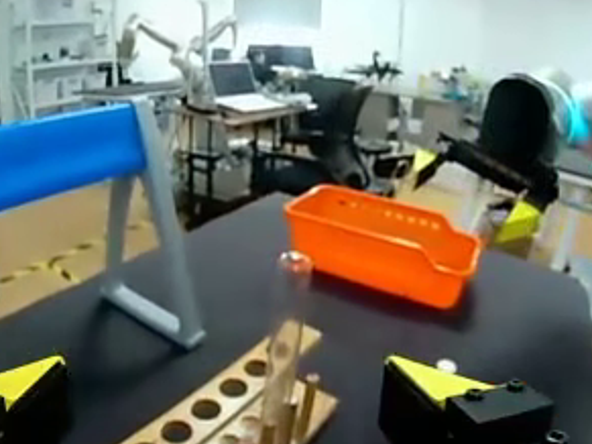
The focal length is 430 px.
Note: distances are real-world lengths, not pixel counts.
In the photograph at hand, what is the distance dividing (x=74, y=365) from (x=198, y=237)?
0.362m

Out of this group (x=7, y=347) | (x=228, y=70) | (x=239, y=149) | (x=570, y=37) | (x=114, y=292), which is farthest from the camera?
(x=570, y=37)

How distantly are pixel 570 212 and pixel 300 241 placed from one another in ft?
5.017

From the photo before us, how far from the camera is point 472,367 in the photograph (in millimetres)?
473

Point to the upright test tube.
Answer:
(289, 312)

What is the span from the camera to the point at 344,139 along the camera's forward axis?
2.077m

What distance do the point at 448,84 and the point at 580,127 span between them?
369.2cm

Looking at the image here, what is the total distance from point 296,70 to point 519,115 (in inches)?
211.81

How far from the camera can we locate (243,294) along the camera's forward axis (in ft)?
1.924

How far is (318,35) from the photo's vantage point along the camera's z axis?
17.659 ft

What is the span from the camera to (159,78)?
5.128 m

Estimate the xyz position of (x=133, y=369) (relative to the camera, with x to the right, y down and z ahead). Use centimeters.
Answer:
(-17.0, 16.1, 42.3)

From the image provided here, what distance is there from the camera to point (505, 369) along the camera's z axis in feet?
1.532

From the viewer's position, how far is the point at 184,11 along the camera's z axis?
17.552 ft

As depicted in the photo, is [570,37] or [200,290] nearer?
[200,290]

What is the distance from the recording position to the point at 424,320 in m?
0.560

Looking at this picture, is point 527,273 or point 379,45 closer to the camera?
point 527,273

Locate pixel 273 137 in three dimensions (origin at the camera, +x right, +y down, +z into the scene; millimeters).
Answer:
(-160, -630, 3197)
